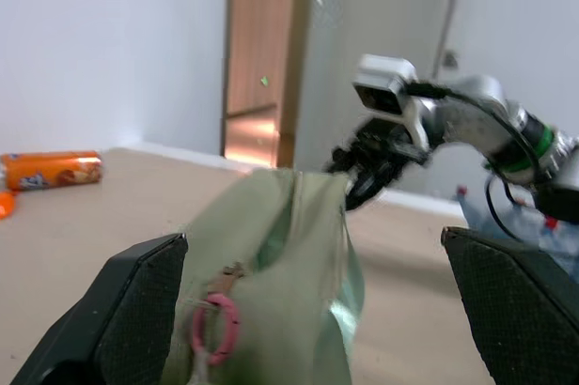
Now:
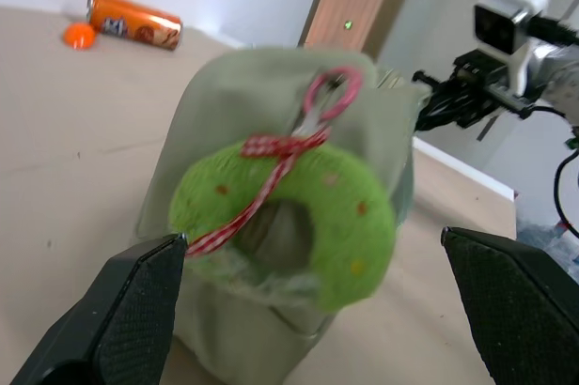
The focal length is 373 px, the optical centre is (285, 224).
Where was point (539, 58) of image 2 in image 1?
[430, 107]
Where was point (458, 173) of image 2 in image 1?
[404, 207]
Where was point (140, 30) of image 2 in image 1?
[60, 176]
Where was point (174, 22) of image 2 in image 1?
[91, 156]
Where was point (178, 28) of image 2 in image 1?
[97, 160]
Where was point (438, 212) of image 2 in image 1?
[396, 262]
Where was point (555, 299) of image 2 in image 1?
on the gripper
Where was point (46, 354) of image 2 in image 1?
on the gripper
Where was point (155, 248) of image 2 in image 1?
on the gripper
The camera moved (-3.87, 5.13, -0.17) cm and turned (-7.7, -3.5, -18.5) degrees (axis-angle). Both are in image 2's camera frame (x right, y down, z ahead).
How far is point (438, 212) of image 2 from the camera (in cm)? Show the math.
Match in image 1: (396, 262)
Lens distortion: small
With the camera's turn undone = (396, 262) rotated by (7.7, 3.5, 18.5) degrees = (409, 250)
Parallax in y = 250 − 212 = 38 px
Pixels from centre = 250 − 224 = 26 px
Depth = (focal length × move down − pixels from centre × move ahead) / parallax = (373 × 5.13 − 26 × (-0.17)) / 38 = (1913.49 − (-4.42)) / 38 = 1917.91 / 38 = 50.5 cm
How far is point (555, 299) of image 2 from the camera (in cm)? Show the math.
Match in image 1: it moves with the camera, so can't triangulate
Depth ≈ 6.2 cm
